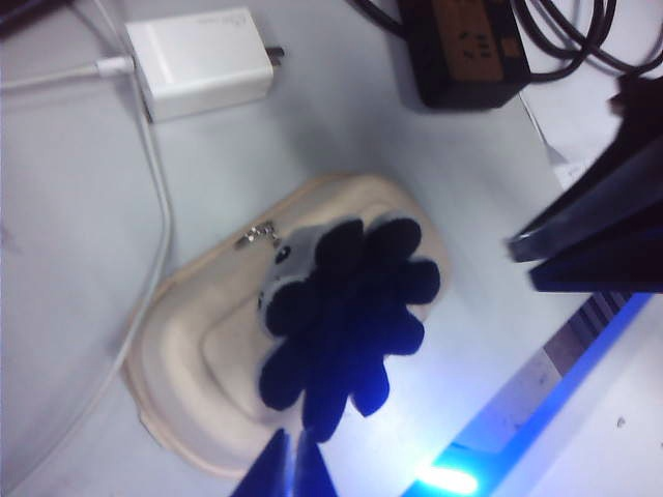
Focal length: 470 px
I need to know if pixel column 77, row 481 is closer than 50cm to the camera.
A. No
B. Yes
=> B.
How much distance lies between pixel column 370, row 266 and pixel column 502, row 264, point to point?
A. 61.3cm
B. 33.3cm
C. 112.8cm
D. 18.1cm
=> D.
Tell me the distance from the camera to pixel column 502, row 264.
A. 32.8cm
B. 52.1cm
=> A.
Pixel column 202, row 385 and pixel column 233, row 471: distance?
A. 6.4cm
B. 4.4cm
C. 3.0cm
=> A.
